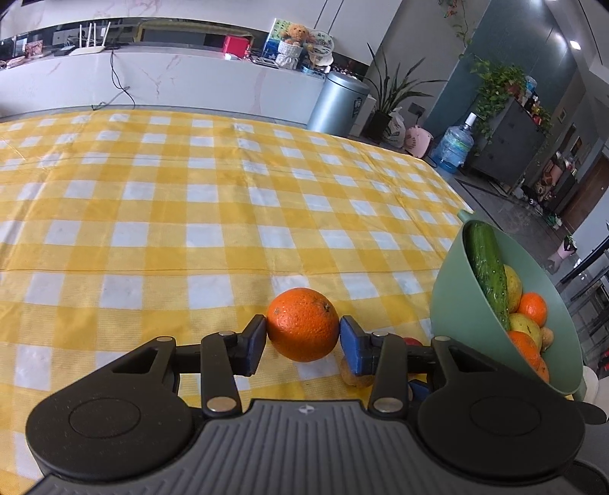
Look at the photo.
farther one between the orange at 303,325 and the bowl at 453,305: bowl
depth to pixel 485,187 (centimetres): 253
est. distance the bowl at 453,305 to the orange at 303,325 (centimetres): 13
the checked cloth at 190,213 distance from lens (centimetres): 23
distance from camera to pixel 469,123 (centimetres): 197
